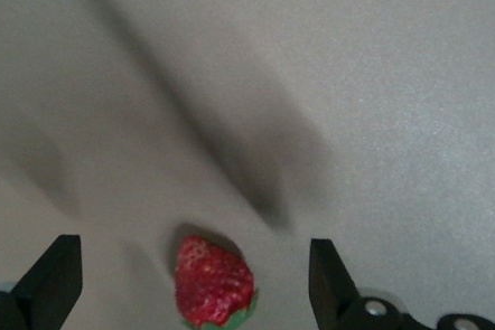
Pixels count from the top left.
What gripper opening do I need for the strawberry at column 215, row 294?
3.3 cm
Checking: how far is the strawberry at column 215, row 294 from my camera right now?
16.2 cm
